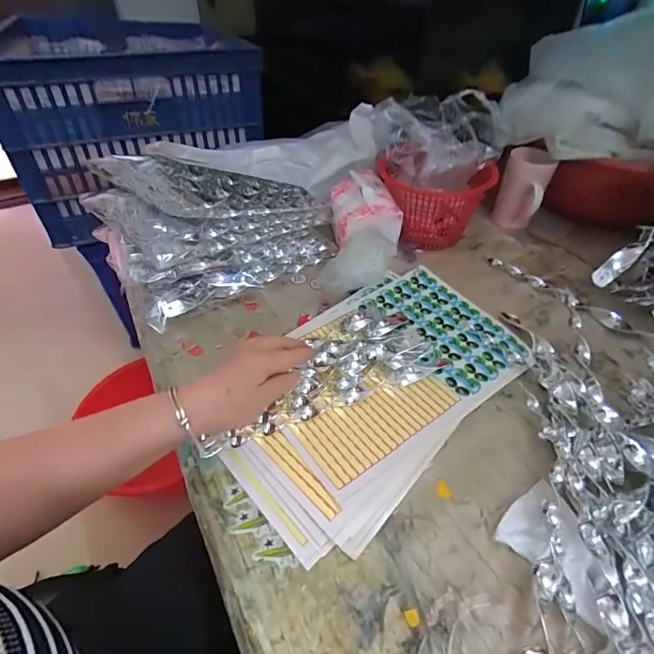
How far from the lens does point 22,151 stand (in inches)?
35.55

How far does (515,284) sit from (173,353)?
527mm

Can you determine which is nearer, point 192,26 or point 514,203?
point 514,203

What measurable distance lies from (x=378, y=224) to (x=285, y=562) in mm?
485

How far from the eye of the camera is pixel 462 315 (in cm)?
56.2

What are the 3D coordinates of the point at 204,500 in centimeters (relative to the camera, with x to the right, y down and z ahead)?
(-11.8, 16.7, 38.2)

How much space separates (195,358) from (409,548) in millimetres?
336

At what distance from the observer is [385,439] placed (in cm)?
42.1

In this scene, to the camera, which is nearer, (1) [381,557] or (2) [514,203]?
(1) [381,557]

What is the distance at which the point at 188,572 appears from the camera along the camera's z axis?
0.445 meters

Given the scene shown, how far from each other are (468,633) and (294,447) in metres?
0.213

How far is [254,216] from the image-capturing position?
60.7 centimetres

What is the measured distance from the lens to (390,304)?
581mm

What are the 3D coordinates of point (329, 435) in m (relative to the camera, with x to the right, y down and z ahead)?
(0.002, 0.117, 0.426)

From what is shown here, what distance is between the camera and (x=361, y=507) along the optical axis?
14.63 inches

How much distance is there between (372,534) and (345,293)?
1.066 feet

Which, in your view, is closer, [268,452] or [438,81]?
[268,452]

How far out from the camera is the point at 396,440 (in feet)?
1.381

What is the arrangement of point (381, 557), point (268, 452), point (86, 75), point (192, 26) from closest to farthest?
point (381, 557)
point (268, 452)
point (86, 75)
point (192, 26)

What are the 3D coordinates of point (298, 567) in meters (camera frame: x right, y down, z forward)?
(-0.025, 0.211, 0.349)

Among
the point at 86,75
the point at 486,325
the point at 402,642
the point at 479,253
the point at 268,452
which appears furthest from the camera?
the point at 86,75

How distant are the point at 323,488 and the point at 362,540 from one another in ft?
0.188

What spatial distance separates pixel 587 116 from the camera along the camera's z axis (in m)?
0.671
